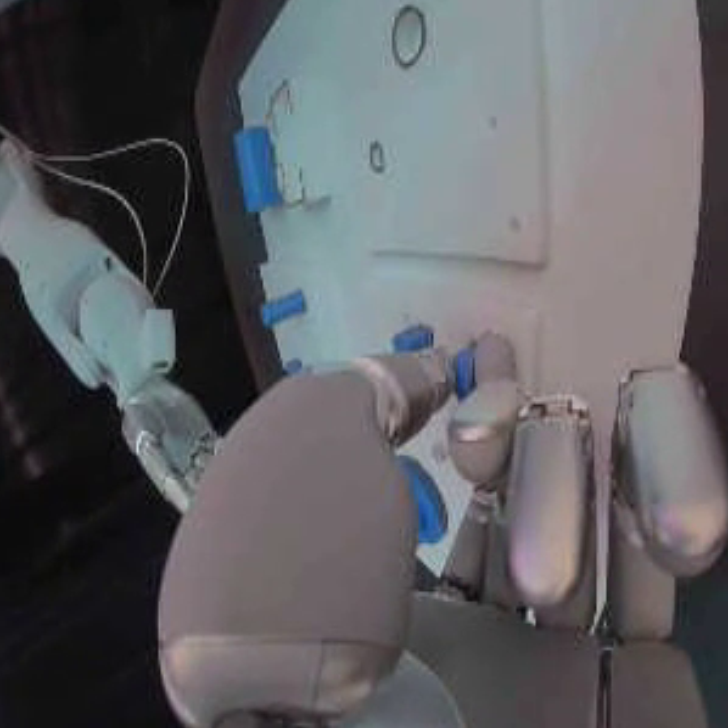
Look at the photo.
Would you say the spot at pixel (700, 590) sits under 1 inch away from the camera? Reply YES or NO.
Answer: NO
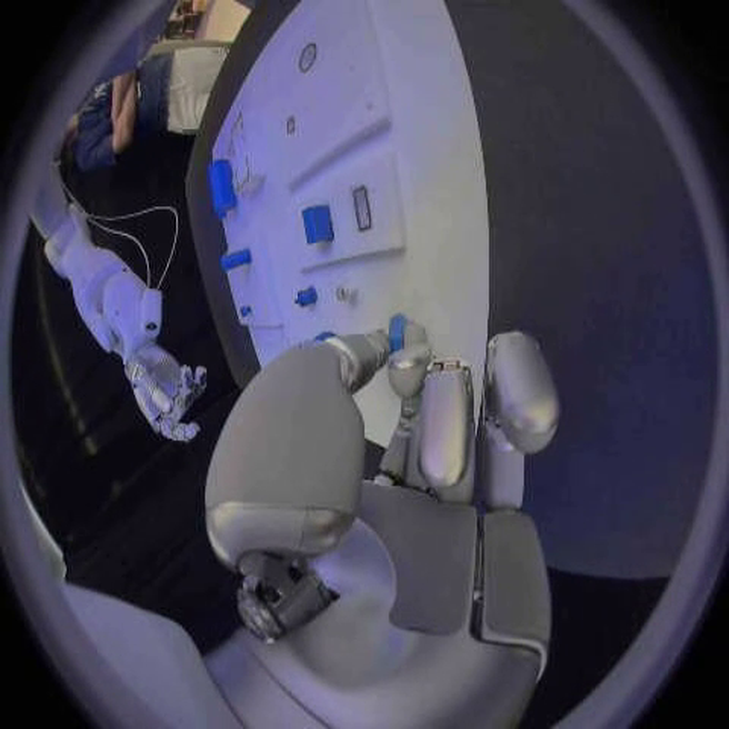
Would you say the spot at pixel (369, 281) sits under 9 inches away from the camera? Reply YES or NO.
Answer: YES
